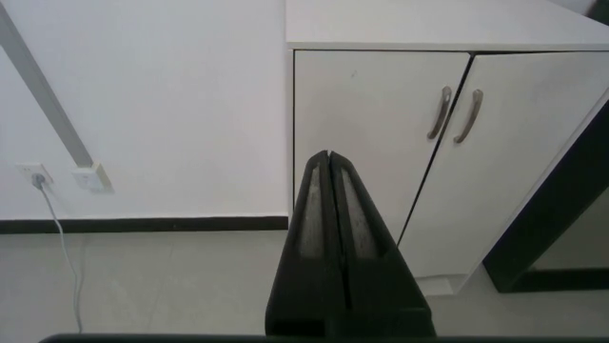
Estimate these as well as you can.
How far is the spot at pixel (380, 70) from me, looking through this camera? ~40.2 cm
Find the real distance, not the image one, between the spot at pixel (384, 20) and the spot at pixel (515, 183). ~39.1 cm
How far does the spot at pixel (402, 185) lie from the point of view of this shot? ~55.5 cm
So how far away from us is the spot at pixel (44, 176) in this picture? ~84.8 cm
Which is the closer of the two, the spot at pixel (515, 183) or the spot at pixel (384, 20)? the spot at pixel (384, 20)
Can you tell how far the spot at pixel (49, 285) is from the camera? ~89.3 cm
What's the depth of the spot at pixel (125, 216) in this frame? ~96.7 cm
